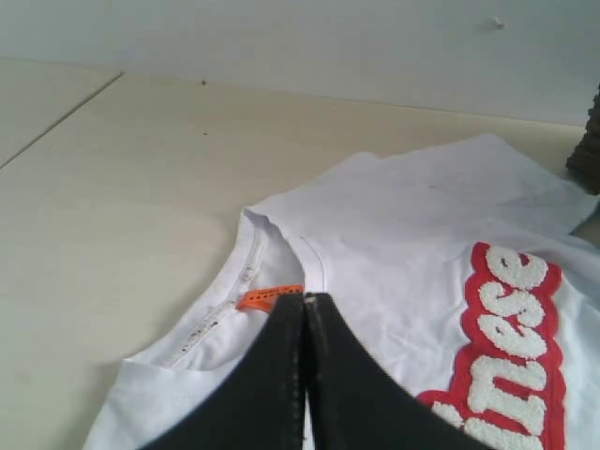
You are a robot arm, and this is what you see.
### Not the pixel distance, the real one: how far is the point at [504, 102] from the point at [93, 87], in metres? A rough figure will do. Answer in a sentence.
I'd say 0.58m.

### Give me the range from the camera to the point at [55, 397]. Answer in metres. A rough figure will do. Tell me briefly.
Looks like 0.28m.

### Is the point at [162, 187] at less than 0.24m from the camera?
nope

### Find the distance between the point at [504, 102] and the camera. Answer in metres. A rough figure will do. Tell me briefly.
Estimated at 0.65m.

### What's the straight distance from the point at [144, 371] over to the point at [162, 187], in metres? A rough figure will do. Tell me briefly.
Roughly 0.22m in a straight line.

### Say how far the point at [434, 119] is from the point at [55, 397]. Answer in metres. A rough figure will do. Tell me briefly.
roughly 0.55m

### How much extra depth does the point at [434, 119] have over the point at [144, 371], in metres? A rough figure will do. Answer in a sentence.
That's about 0.36m.

